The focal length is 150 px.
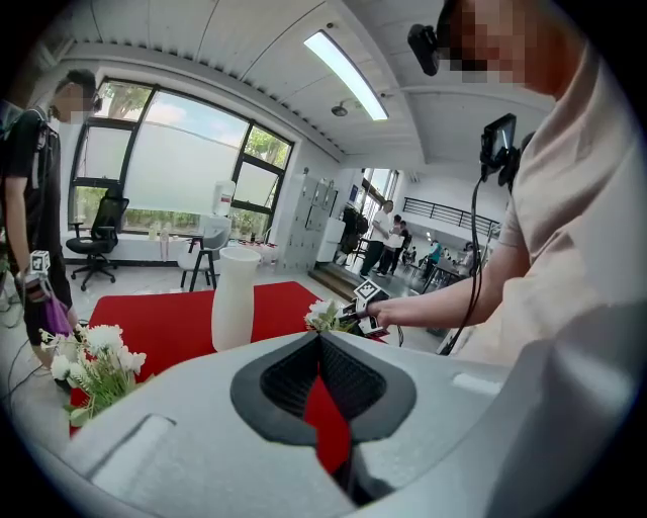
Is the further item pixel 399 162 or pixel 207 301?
pixel 399 162

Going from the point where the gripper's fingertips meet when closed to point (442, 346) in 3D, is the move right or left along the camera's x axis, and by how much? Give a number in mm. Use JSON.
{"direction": "right", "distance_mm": 1603}

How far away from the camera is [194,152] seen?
169.4 centimetres

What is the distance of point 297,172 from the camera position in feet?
8.938

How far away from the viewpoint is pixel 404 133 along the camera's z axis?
6.058 feet

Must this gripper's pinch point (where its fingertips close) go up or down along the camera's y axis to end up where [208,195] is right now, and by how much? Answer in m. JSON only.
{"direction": "up", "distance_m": 1.069}

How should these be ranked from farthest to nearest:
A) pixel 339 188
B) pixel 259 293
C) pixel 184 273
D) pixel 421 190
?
pixel 421 190, pixel 339 188, pixel 184 273, pixel 259 293

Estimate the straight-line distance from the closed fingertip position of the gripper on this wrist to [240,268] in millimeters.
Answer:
216

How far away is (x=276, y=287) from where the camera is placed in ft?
2.279

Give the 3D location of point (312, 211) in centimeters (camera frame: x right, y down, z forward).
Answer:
(-14.1, -84.4, 282.6)

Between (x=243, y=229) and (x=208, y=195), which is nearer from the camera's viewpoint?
(x=208, y=195)

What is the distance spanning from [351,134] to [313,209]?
1635 millimetres

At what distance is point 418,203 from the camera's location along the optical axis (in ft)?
14.732

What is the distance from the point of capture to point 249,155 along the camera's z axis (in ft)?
7.435

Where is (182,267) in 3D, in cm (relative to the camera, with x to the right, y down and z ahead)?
(-129.0, 10.5, 114.7)

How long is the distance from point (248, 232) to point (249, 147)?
1.611 meters

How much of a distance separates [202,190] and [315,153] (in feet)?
7.442

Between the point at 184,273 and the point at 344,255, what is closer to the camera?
the point at 184,273

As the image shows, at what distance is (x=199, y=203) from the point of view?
208.0 centimetres

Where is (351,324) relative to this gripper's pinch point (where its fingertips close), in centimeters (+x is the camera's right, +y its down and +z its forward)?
(8.6, 15.2, 32.5)

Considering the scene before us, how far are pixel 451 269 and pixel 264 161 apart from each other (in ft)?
15.034

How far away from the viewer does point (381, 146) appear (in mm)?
2480

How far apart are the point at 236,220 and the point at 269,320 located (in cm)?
275.6

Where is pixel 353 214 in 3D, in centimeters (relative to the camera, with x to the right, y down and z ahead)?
(79.8, -100.4, 358.2)

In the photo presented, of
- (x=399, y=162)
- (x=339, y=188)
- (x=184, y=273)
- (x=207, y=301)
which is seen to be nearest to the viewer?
(x=207, y=301)

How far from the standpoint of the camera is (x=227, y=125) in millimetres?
1845

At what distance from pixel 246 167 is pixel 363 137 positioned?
2.218 m
